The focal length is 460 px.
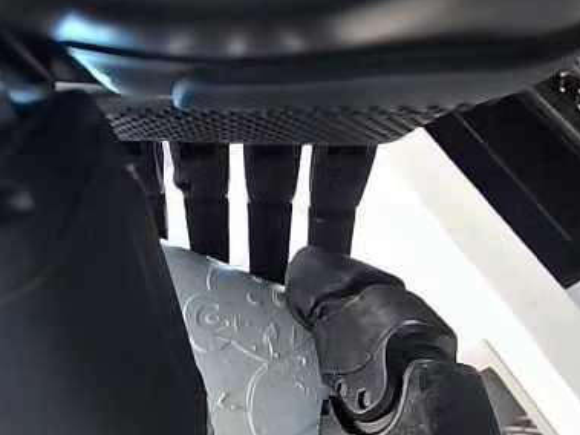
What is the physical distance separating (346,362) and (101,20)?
0.068 metres

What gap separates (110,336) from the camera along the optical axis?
0.052 meters

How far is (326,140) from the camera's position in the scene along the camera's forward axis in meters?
0.077

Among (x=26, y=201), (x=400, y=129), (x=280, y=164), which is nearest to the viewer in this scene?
(x=26, y=201)

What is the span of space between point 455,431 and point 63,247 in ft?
0.224

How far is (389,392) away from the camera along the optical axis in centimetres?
7.9

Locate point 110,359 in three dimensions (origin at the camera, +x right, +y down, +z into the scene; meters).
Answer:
(-0.021, 0.017, 0.052)

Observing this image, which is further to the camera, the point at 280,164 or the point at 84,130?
the point at 280,164

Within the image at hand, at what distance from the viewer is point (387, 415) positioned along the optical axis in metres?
0.079

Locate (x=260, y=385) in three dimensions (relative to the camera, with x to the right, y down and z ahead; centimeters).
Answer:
(-0.6, 3.2, 8.6)

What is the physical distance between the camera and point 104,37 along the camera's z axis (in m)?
0.048

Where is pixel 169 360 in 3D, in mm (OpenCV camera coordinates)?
(-16, 19, 61)

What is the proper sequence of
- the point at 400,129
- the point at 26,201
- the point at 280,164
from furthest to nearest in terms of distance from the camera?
1. the point at 280,164
2. the point at 400,129
3. the point at 26,201

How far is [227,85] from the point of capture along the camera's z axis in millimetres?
55

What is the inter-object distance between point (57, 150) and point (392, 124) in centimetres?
4.9

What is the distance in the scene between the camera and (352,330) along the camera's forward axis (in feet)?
0.285

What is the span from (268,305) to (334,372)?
0.019 m

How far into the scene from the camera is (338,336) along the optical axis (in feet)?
0.290

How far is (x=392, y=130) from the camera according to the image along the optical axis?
0.251 ft

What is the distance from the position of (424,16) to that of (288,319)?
6.2 cm

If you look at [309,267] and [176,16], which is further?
[309,267]
